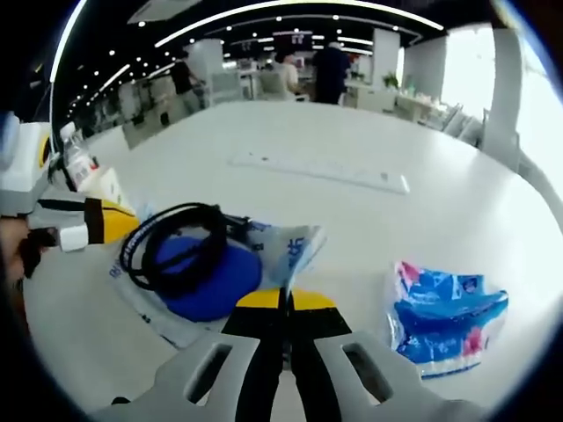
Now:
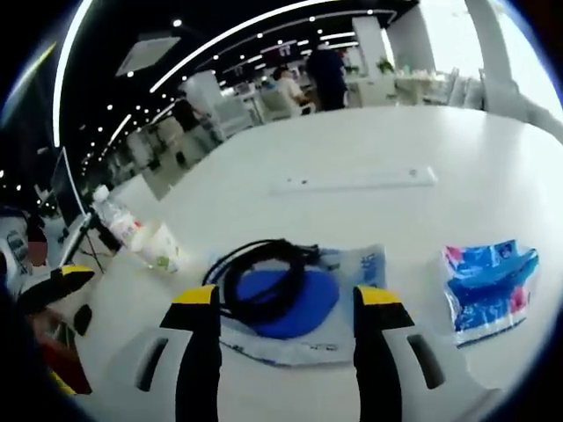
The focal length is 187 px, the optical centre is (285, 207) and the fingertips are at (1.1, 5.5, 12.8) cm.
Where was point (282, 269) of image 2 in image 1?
[203, 238]
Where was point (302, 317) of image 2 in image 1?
[211, 298]
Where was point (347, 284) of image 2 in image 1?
[270, 271]
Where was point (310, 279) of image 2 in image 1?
[230, 255]
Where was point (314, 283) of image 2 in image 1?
[234, 261]
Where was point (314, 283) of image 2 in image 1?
[235, 261]
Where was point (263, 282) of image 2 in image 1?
[177, 249]
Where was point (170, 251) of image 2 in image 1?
[112, 198]
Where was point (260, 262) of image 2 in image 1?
[188, 228]
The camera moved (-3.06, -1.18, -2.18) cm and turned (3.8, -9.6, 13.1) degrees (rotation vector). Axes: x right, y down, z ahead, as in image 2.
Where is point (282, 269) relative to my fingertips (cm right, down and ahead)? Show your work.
Match in image 1: (203, 238)
Lens distortion: too large to triangulate
Estimated depth ≈ 19.2 cm
Right of the camera ≈ -0.3 cm
Down from the camera ≈ 6.7 cm
Offset = (right, down, depth) - fingertips = (-0.3, 6.7, 19.2) - (1.1, 5.5, 12.8) = (-1.4, 1.2, 6.4) cm
Is that point where the fingertips would close? no
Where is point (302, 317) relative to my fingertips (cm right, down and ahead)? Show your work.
Match in image 1: (211, 298)
Lens distortion: too large to triangulate
Estimated depth ≈ 14.2 cm
Right of the camera ≈ 1.5 cm
Down from the camera ≈ 9.7 cm
Offset = (right, down, depth) - fingertips = (1.5, 9.7, 14.2) - (1.1, 5.5, 12.8) = (0.4, 4.2, 1.4) cm
Is that point where the fingertips would close? no
